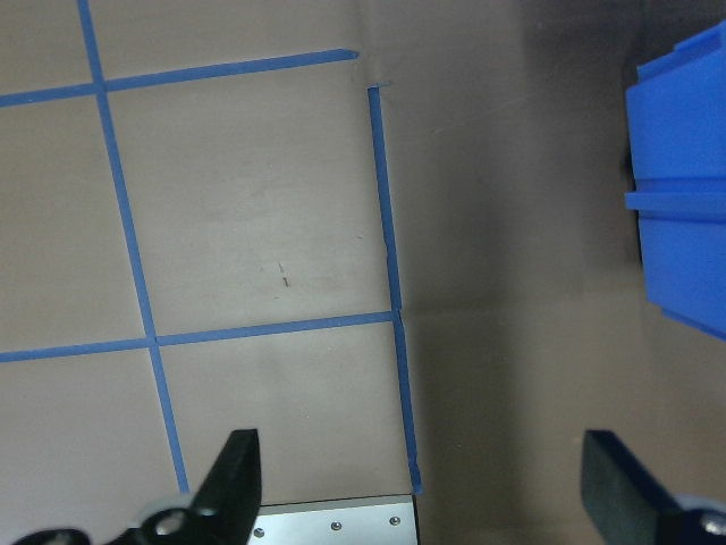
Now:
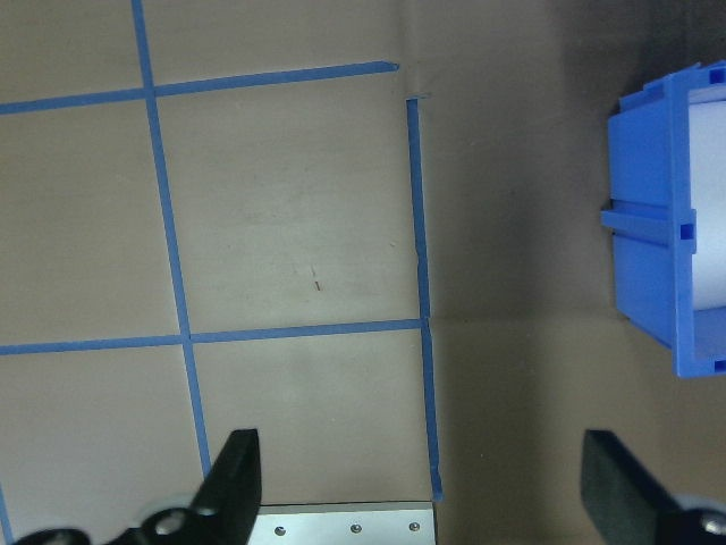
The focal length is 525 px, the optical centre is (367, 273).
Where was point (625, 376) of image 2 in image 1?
[598, 359]
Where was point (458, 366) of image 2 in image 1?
[432, 357]
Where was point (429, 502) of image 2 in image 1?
[409, 495]
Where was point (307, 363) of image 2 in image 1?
[279, 362]
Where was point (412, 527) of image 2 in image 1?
[392, 521]
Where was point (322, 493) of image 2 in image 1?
[300, 492]
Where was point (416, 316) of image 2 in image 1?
[388, 308]
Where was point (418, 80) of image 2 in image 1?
[378, 67]
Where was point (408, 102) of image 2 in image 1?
[370, 91]
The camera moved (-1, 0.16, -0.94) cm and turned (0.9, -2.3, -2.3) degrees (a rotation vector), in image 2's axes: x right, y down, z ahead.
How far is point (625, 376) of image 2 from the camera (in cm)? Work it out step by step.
Same point in image 1: (598, 359)
Lens distortion: small
With the camera's turn undone = (598, 359) rotated by (-0.9, 2.3, 2.3) degrees = (620, 379)
Parallax in x = 620 − 625 = -5 px, too small to triangulate
Depth ≈ 50.2 cm
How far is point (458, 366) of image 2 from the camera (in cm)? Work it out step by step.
Same point in image 1: (432, 357)
Lens distortion: small
With the camera's turn undone = (432, 357) rotated by (-0.9, 2.3, 2.3) degrees = (450, 369)
Parallax in x = 450 − 458 = -8 px, too small to triangulate
Depth ≈ 51.2 cm
